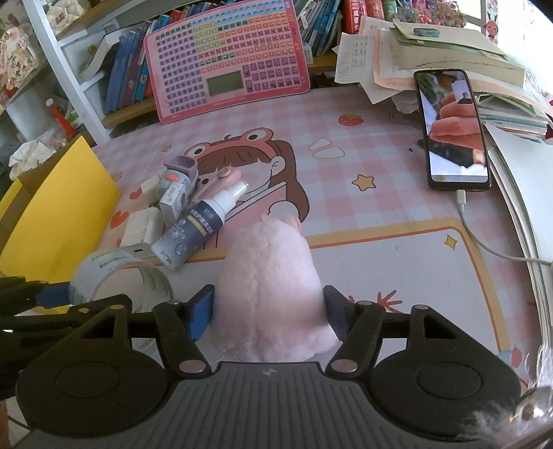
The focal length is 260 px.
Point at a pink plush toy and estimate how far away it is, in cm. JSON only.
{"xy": [269, 314], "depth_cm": 11.4}
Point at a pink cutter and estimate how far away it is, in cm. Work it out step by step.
Pixel: (229, 175)
Edges: (193, 196), (238, 170)
Size in the image = √((238 - 193)² + (196 - 170)²) = 52 px
Real size ≈ 6.1 cm
Depth = focal length · real size / size in the image = 260 · 6.1 / 52 = 30.5 cm
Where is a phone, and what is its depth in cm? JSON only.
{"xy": [456, 152], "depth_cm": 21.2}
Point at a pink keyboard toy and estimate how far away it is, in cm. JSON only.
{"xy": [235, 53], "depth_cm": 40.3}
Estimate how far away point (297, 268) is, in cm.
12.8
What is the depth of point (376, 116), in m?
0.34
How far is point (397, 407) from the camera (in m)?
0.04
